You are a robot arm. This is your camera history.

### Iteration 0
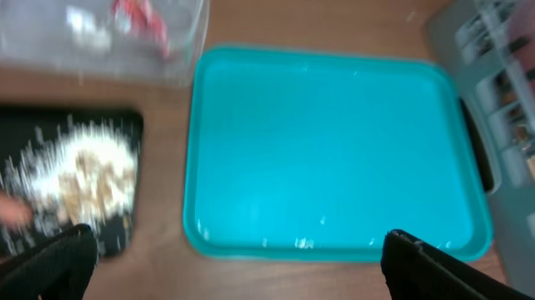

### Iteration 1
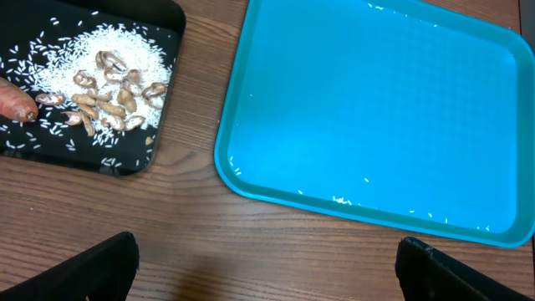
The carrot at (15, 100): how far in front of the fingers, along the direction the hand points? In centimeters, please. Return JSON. {"answer_cm": 17.1}
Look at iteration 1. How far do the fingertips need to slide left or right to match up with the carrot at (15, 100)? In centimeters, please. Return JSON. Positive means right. {"right_cm": -23.2}
